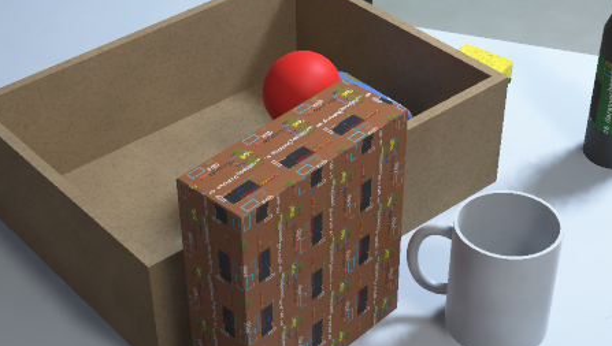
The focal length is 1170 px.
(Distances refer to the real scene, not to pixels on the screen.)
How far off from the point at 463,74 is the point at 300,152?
1.044 ft

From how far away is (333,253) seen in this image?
0.898 metres

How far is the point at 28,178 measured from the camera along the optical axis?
1.008 metres

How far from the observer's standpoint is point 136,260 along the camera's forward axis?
89.3cm

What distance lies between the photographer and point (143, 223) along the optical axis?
3.630 feet

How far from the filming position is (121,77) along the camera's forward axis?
1.162 meters

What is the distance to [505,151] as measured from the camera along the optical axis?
3.931 feet

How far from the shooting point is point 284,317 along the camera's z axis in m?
0.883

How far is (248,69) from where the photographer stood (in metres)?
1.278

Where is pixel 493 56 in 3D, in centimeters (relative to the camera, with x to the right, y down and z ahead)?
(20.2, -12.6, 129.0)

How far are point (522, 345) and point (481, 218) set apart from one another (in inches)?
4.32

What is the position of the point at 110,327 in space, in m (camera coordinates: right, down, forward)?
(-0.169, 0.133, 0.998)

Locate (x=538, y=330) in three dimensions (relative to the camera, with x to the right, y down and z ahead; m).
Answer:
(0.190, 0.129, 0.964)

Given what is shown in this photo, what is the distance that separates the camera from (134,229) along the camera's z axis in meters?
1.100
